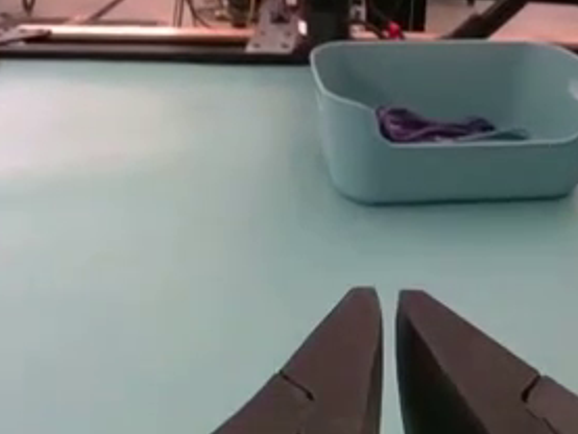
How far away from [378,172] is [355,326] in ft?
1.244

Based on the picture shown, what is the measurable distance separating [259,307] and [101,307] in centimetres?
8.9

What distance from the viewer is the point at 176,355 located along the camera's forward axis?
35.4 centimetres

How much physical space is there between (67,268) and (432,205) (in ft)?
0.821

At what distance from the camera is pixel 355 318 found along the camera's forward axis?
0.297ft

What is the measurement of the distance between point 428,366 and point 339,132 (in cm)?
38.9

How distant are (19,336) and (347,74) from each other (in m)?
0.334

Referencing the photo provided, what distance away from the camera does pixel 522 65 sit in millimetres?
565

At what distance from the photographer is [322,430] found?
2.43 inches

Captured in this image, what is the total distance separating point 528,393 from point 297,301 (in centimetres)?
31.8

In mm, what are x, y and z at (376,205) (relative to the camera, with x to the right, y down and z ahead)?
(64, -8, 484)

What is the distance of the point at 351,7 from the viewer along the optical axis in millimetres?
727

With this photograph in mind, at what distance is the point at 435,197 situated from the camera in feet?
1.567

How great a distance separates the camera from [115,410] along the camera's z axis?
0.324 m

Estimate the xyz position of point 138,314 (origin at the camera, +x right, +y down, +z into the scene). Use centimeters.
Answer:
(-8.3, 5.4, 38.3)

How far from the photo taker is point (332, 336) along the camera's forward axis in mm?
84

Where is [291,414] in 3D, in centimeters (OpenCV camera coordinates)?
(0.0, 1.9, 6.5)

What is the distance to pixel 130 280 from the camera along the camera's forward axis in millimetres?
409
